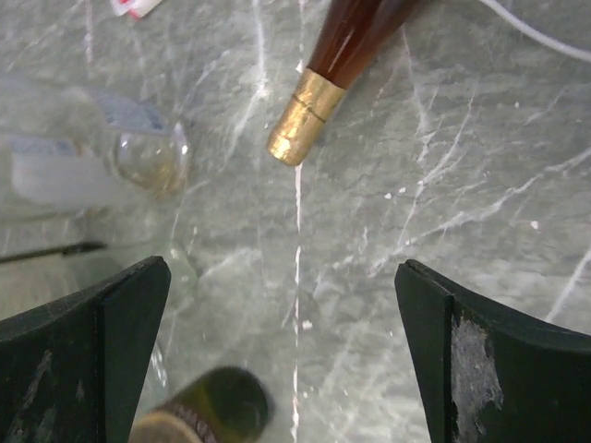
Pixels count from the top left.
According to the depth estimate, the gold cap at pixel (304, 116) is 25.6 centimeters from the camera.
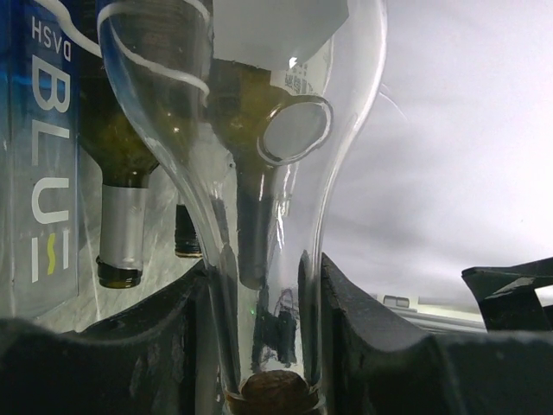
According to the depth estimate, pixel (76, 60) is 17.9 centimeters from the camera.
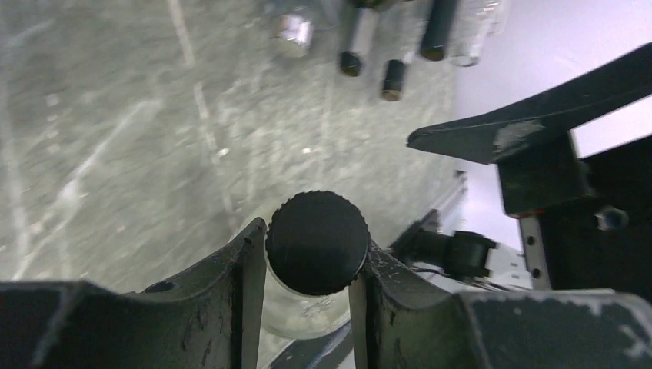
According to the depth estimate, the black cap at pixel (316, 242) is 8.5 centimeters from the camera.
